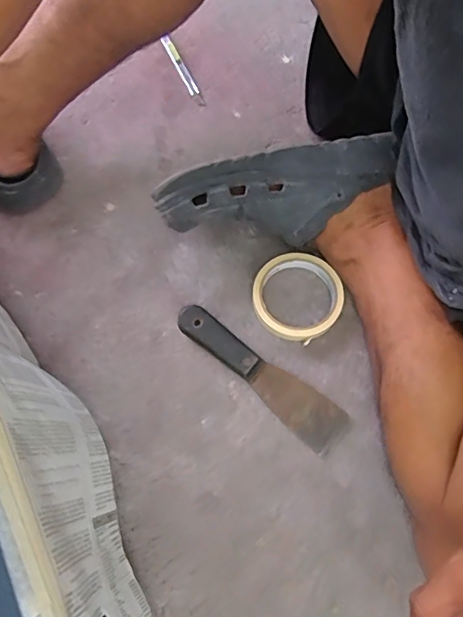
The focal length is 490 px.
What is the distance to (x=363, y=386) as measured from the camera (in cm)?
50.1

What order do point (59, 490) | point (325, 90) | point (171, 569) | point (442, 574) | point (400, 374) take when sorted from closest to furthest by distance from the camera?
point (442, 574), point (59, 490), point (400, 374), point (171, 569), point (325, 90)

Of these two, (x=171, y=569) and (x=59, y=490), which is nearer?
(x=59, y=490)

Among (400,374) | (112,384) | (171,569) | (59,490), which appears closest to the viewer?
(59,490)

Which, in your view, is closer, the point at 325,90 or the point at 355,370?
the point at 355,370

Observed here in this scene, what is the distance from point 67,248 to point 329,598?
0.445 metres

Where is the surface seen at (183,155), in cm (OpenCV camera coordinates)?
(-6.0, -18.9, 60.0)

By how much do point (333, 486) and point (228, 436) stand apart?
0.111 meters

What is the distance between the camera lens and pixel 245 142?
0.602 metres

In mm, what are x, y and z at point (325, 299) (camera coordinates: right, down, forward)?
(103, -10, 532)

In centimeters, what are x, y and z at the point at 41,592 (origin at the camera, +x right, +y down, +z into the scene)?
(-10.3, 15.5, 26.5)

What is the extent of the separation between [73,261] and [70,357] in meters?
0.112

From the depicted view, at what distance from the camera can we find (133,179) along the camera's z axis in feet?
1.920

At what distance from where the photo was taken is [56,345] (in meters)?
0.521

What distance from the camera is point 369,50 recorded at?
0.446 meters

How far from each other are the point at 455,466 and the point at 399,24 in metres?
0.306

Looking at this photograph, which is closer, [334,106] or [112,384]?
[112,384]

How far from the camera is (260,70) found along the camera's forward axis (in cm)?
64.0

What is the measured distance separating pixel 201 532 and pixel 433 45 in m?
0.429

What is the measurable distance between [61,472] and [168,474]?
138mm

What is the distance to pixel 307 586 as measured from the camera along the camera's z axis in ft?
1.442

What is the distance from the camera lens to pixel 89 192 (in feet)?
1.886

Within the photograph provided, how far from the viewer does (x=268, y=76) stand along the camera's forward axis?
63.7 cm
